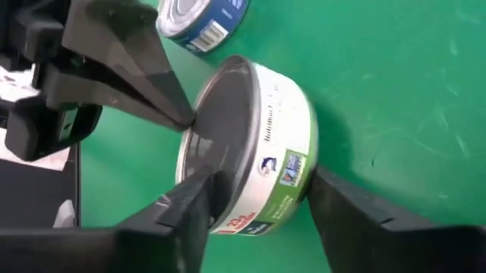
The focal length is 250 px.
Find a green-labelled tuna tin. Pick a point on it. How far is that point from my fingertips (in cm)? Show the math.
Where the fingertips would meet: pixel (265, 177), depth ≈ 10.9 cm
Green-labelled tuna tin: pixel (250, 137), depth ≈ 9.1 cm
Forward = object depth - fingertip depth = 9.1 - 10.9 = -1.8 cm
Right of the fingertips ≈ -0.7 cm
Down from the fingertips ≈ -1.8 cm
Straight-line distance = √(forward² + right² + down²) = √((-1.8)² + (-0.7)² + (-1.8)²) = 2.6 cm
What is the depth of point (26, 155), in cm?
17.1
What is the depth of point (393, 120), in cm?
10.9
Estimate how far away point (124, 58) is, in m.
0.135
